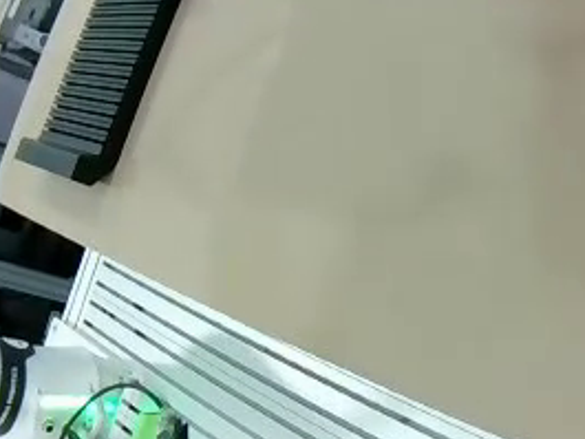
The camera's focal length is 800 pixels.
> If I'm looking through this camera, how far away is the spot at [431, 325]? Answer in a sentence.
From where the picture was taken, the spot at [431, 325] is about 21.2 inches away.
> the depth at the spot at [484, 265]? Answer in a sentence.
In this image, the depth of the spot at [484, 265] is roughly 20.5 inches.
> How far is the spot at [550, 338] from where the picture was taken? Answer in a sentence.
The z-distance from the camera to the spot at [550, 338] is 18.6 inches.
> What is the Euclidean distance between the spot at [431, 325] and the spot at [550, 338]? Reply in plain English.
Straight-line distance, the spot at [431, 325] to the spot at [550, 338]: 3.6 inches.
> Between the spot at [341, 274] and the spot at [552, 398], what's closest to the camera? Answer in a sentence.
In the depth comparison of the spot at [341, 274] and the spot at [552, 398], the closer one is the spot at [552, 398].
> Depth to the spot at [389, 87], please. Answer in a sentence.
The scene depth at the spot at [389, 87] is 24.7 inches.
> Can you tell how far the spot at [484, 232] is from the camera? Answer in a sentence.
The spot at [484, 232] appears at a camera distance of 20.8 inches.
